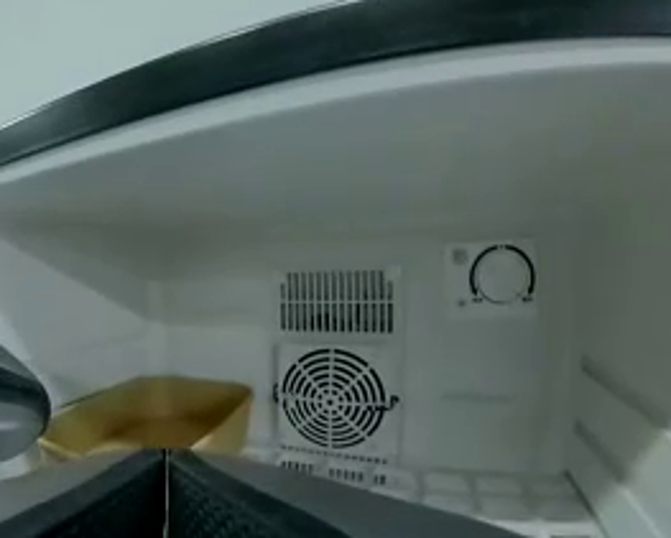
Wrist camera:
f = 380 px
The camera's distance to the point at (460, 156) comes out to 15.0 centimetres.
The point at (422, 31) appears at a camera distance of 9.4 centimetres.
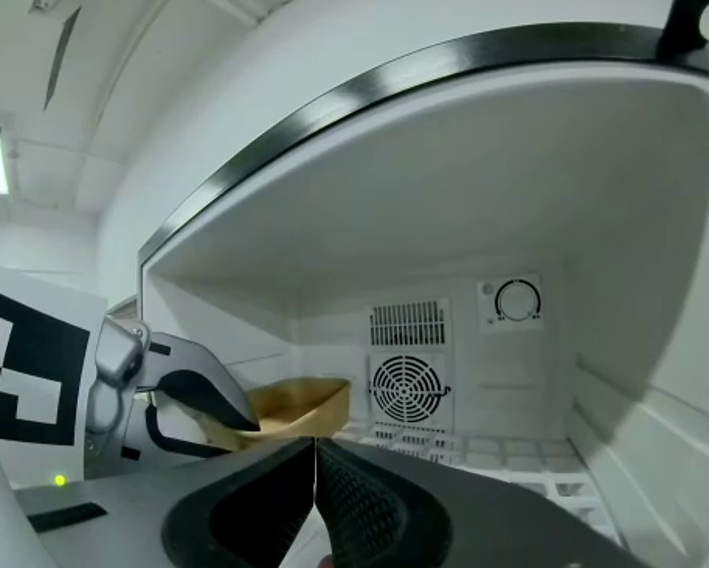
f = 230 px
The camera's distance to the point at (168, 290) comes out to 19.4 centimetres.
The point at (306, 160) appears at a camera distance of 8.8 centimetres.
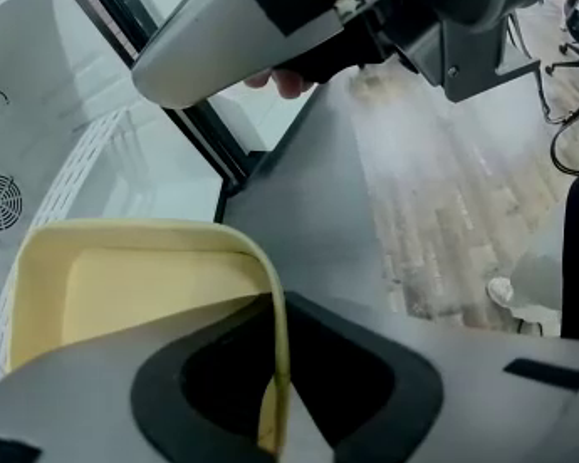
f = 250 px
The camera's distance to the point at (192, 215) comes out to 44.9 centimetres.
The point at (173, 111) appears at a camera distance of 32.9 centimetres.
